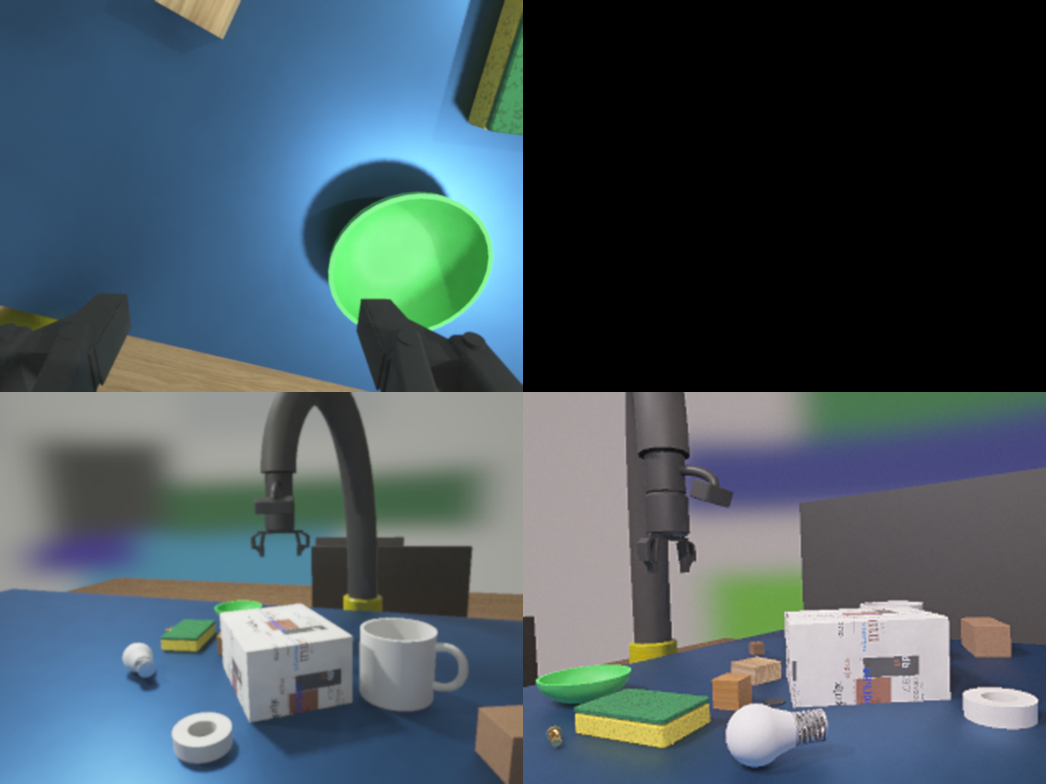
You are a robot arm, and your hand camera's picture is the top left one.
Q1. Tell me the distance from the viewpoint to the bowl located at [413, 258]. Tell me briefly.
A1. The camera is 262 millimetres from the bowl located at [413, 258].

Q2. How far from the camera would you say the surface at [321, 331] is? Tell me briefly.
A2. Depth: 289 millimetres.

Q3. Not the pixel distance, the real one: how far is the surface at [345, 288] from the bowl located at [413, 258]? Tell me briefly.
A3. Looks like 53 millimetres.

